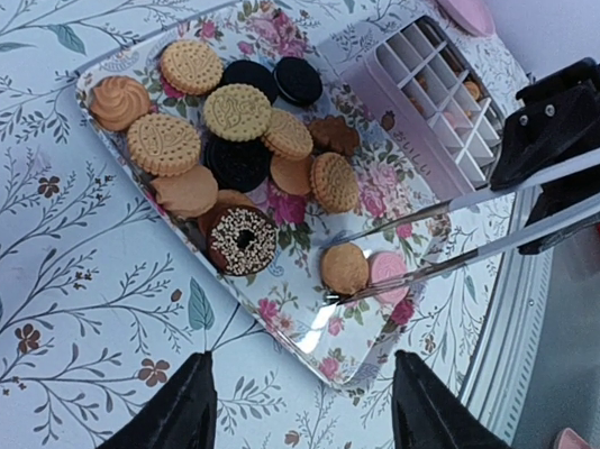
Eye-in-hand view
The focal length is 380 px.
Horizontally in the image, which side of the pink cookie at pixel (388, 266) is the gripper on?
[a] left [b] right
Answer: [a] left
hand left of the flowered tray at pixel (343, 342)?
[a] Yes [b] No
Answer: [a] Yes
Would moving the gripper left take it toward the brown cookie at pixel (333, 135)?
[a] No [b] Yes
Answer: [a] No
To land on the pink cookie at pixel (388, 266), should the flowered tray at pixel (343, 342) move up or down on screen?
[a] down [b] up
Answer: [b] up
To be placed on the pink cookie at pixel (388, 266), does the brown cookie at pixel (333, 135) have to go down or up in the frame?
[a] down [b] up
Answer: [a] down
